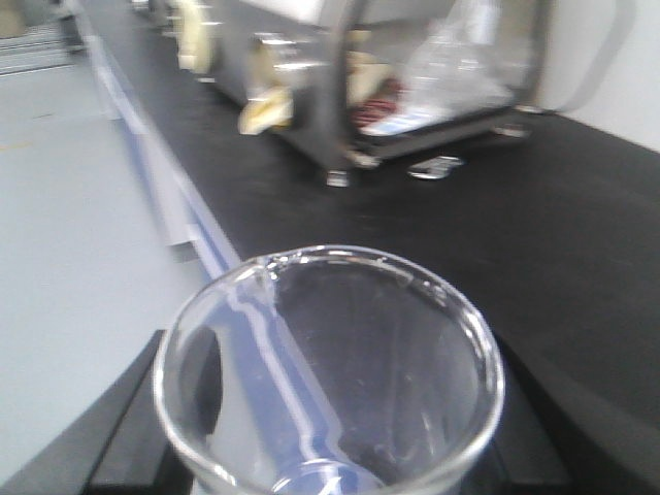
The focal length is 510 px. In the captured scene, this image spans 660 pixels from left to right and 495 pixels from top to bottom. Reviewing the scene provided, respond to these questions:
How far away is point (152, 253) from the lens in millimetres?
1989

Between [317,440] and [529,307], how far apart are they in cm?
49.6

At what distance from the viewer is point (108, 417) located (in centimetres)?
8.5

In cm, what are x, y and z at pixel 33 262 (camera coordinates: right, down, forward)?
(-112.0, 12.3, 194.5)

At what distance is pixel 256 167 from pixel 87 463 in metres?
0.819

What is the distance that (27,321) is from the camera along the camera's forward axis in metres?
1.674

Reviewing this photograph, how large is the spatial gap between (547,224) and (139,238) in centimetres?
173.7

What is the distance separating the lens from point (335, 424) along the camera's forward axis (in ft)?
0.392

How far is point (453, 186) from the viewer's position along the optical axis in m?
0.801

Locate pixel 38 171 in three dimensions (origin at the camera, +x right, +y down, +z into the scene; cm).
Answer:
(-146.3, -29.4, 258.5)

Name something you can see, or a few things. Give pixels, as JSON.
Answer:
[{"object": "beaker", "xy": [330, 361]}, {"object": "case", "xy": [413, 62]}]

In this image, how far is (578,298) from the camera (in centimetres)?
56.9

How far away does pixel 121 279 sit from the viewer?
185.2cm

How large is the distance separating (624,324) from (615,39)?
65.2 centimetres

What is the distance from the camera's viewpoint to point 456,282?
23.69 inches

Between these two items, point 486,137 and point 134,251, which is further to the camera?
point 134,251

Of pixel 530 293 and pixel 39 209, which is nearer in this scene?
pixel 530 293

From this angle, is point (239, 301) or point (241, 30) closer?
point (239, 301)
